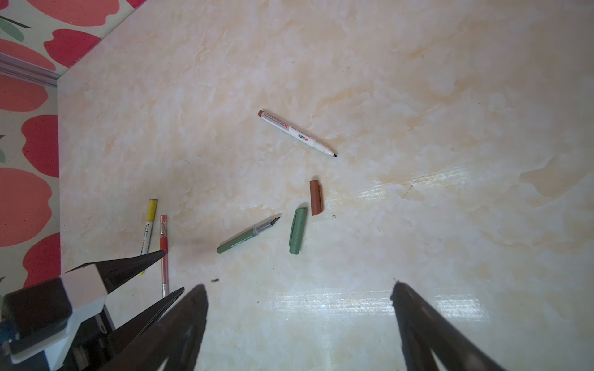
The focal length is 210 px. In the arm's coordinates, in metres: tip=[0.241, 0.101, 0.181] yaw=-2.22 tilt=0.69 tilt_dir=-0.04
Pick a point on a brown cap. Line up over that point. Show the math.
Brown cap: pixel (316, 197)
Going straight down, the gripper lands at: (358, 232)
Gap right in the picture ≈ -0.048 m
Gap up in the picture ≈ 0.039 m
Picture right, in the arm's axes = (cos(yaw), sin(yaw)) = (cos(-2.22), sin(-2.22)) = (-0.605, -0.797)
Picture up, in the arm's axes = (-sin(yaw), cos(yaw)) = (0.797, -0.605)
Move = gap right × picture right + gap up × picture up = -0.048 × (-0.605, -0.797) + 0.039 × (0.797, -0.605) = (0.060, 0.015) m
Target = tip + move = (0.241, 0.101) + (0.060, 0.015) = (0.301, 0.116) m
Length of the move = √(0.060² + 0.015²) = 0.062 m
Lined up before the move (within 0.02 m)? 0.062 ≥ 0.02, so no
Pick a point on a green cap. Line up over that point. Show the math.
Green cap: pixel (297, 231)
Going straight down, the gripper lands at: (358, 232)
Gap right in the picture ≈ -0.074 m
Gap up in the picture ≈ -0.002 m
Picture right, in the arm's axes = (cos(yaw), sin(yaw)) = (cos(-2.22), sin(-2.22)) = (-0.605, -0.797)
Picture up, in the arm's axes = (-sin(yaw), cos(yaw)) = (0.797, -0.605)
Move = gap right × picture right + gap up × picture up = -0.074 × (-0.605, -0.797) + (-0.002) × (0.797, -0.605) = (0.043, 0.060) m
Target = tip + move = (0.241, 0.101) + (0.043, 0.060) = (0.284, 0.161) m
Length of the move = √(0.043² + 0.060²) = 0.074 m
Lined up before the move (within 0.02 m)? 0.074 ≥ 0.02, so no
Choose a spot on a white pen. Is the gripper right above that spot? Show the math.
White pen: pixel (297, 133)
Going straight down, the gripper lands at: (358, 232)
Gap right in the picture ≈ -0.073 m
Gap up in the picture ≈ 0.118 m
Picture right, in the arm's axes = (cos(yaw), sin(yaw)) = (cos(-2.22), sin(-2.22)) = (-0.605, -0.797)
Picture up, in the arm's axes = (-sin(yaw), cos(yaw)) = (0.797, -0.605)
Move = gap right × picture right + gap up × picture up = -0.073 × (-0.605, -0.797) + 0.118 × (0.797, -0.605) = (0.138, -0.013) m
Target = tip + move = (0.241, 0.101) + (0.138, -0.013) = (0.379, 0.088) m
Length of the move = √(0.138² + (-0.013)²) = 0.139 m
Lined up (within 0.02 m)? 0.139 ≥ 0.02, so no
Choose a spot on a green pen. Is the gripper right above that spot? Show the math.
Green pen: pixel (248, 235)
Going straight down, the gripper lands at: (358, 232)
Gap right in the picture ≈ -0.155 m
Gap up in the picture ≈ -0.014 m
Picture right, in the arm's axes = (cos(yaw), sin(yaw)) = (cos(-2.22), sin(-2.22)) = (-0.605, -0.797)
Picture up, in the arm's axes = (-sin(yaw), cos(yaw)) = (0.797, -0.605)
Move = gap right × picture right + gap up × picture up = -0.155 × (-0.605, -0.797) + (-0.014) × (0.797, -0.605) = (0.083, 0.132) m
Target = tip + move = (0.241, 0.101) + (0.083, 0.132) = (0.324, 0.233) m
Length of the move = √(0.083² + 0.132²) = 0.156 m
Lined up (within 0.02 m)? 0.156 ≥ 0.02, so no
